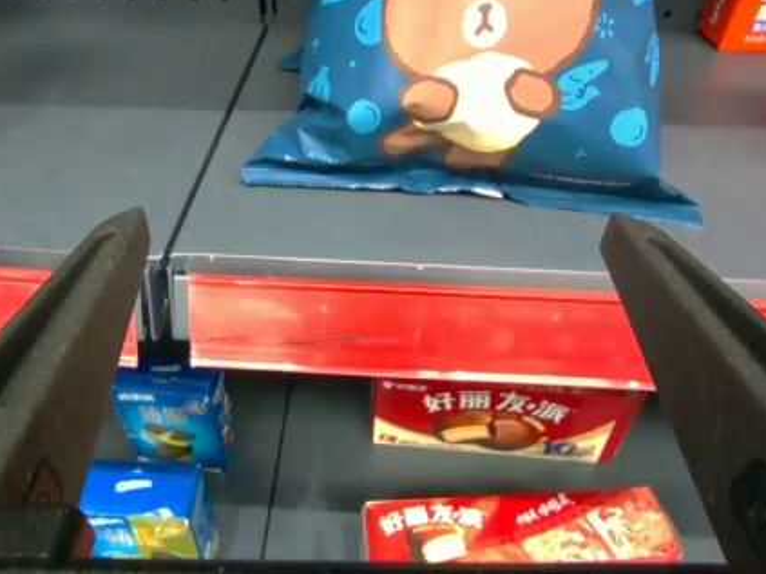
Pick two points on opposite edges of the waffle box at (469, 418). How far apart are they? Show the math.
Actual size ≈ 25.2 cm
Opposite edges: (374, 413), (627, 428)
Size in pixels = √((627 − 374)² + (428 − 413)²) = 253 px
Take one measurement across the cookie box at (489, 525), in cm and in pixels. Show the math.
Actual size ≈ 24.2 cm
Opposite edges: (364, 525), (670, 525)
Size in pixels = 670 − 364 = 306 px
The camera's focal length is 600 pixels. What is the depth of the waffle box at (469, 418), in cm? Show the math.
Depth = focal length × actual size ÷ size in pixels = 600 × 25.2 ÷ 253 = 59.8 cm
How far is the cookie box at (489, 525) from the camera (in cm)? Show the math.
Depth = focal length × actual size ÷ size in pixels = 600 × 24.2 ÷ 306 = 47.5 cm
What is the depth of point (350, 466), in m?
0.609
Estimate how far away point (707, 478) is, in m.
0.088
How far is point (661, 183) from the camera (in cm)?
28.6
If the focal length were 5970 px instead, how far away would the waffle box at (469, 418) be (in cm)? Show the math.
Depth = focal length × actual size ÷ size in pixels = 5970 × 25.2 ÷ 253 = 594.6 cm
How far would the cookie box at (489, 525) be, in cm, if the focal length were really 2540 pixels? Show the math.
Depth = focal length × actual size ÷ size in pixels = 2540 × 24.2 ÷ 306 = 200.9 cm
